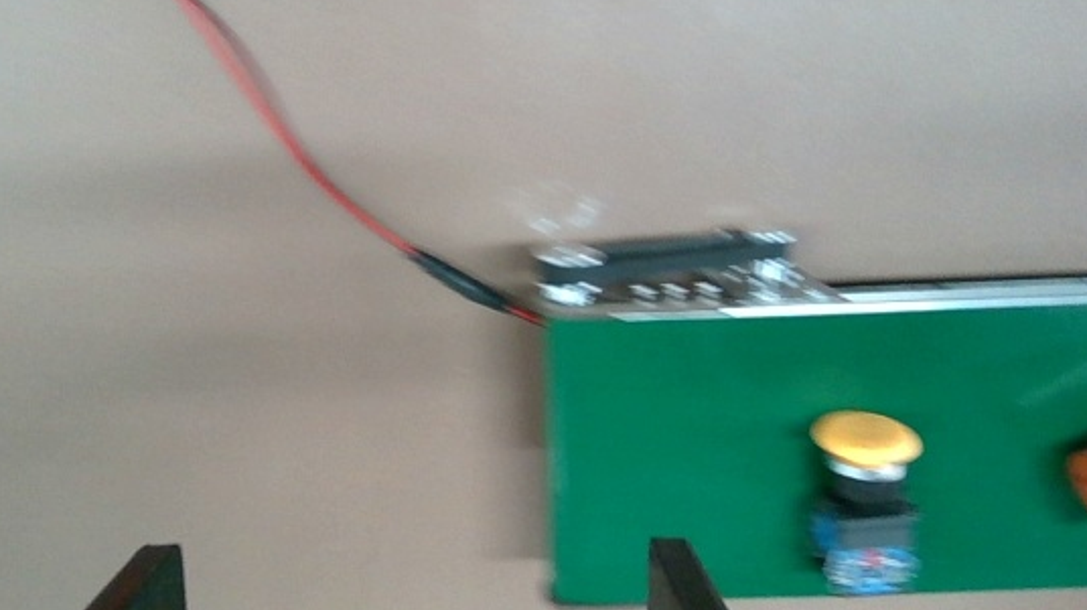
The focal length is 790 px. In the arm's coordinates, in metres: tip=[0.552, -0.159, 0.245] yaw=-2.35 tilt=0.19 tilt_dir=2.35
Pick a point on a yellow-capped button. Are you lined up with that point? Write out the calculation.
Yellow-capped button: pixel (866, 440)
Spot straight below the gripper: (452, 249)
Error right in the image ≈ 0.186 m
Error up in the image ≈ -0.070 m
Image right, in the arm's axes = (cos(yaw), sin(yaw)) = (cos(-2.35), sin(-2.35)) = (-0.703, -0.711)
Image up, in the arm's axes = (-sin(yaw), cos(yaw)) = (0.711, -0.703)
Move = error right · image right + error up · image up = 0.186 · (-0.703, -0.711) + (-0.070) · (0.711, -0.703) = (-0.181, -0.083) m
New position = tip + move = (0.552, -0.159) + (-0.181, -0.083) = (0.371, -0.242) m
Length of the move = √((-0.181)² + (-0.083)²) = 0.199 m
Lined up (within 0.02 m)? 0.199 ≥ 0.02, so no
